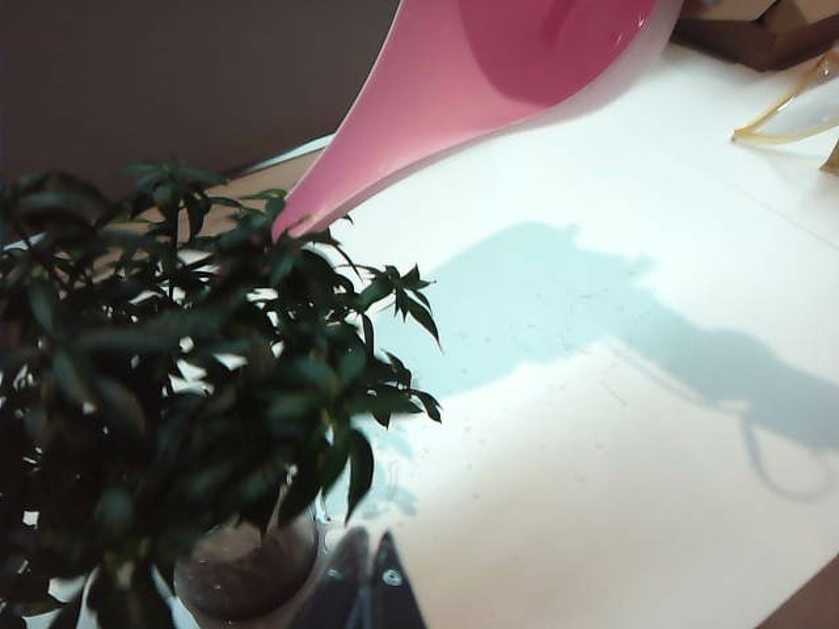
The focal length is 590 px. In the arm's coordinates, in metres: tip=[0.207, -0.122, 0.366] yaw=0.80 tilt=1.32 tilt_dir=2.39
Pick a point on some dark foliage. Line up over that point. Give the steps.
Dark foliage: pixel (197, 393)
Spot straight below the gripper: below the image
Error right in the image ≈ -0.081 m
Error up in the image ≈ 0.092 m
Image right, in the arm's axes = (cos(yaw), sin(yaw)) = (cos(0.80), sin(0.80)) = (0.697, 0.717)
Image up, in the arm's axes = (-sin(yaw), cos(yaw)) = (-0.717, 0.697)
Move = error right * image right + error up * image up = -0.081 * (0.697, 0.717) + 0.092 * (-0.717, 0.697) = (-0.122, 0.006) m
New position = tip + move = (0.207, -0.122) + (-0.122, 0.006) = (0.085, -0.116) m
Length of the move = sqrt((-0.122)^2 + 0.006^2) = 0.122 m
Lined up to begin with (within 0.02 m)? 0.122 >= 0.02, so no
